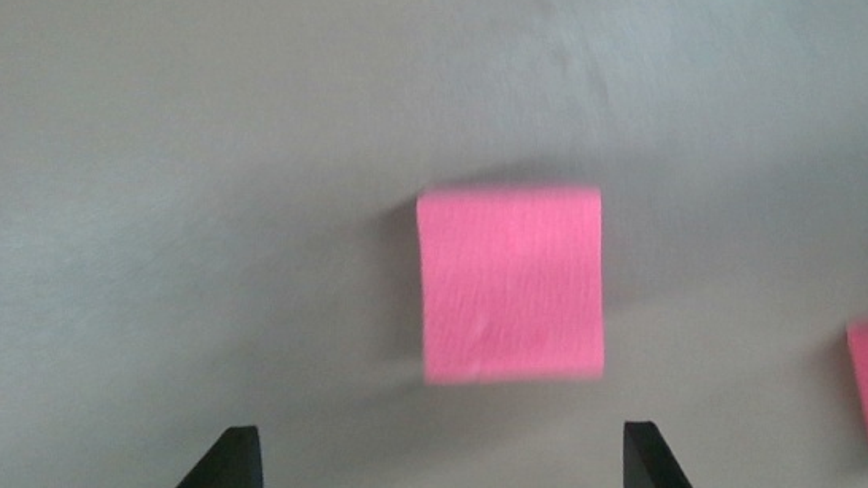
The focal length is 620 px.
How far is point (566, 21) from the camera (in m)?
0.25
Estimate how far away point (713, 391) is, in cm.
26.6
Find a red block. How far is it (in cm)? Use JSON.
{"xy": [512, 285], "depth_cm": 19.9}
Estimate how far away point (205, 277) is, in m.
0.26
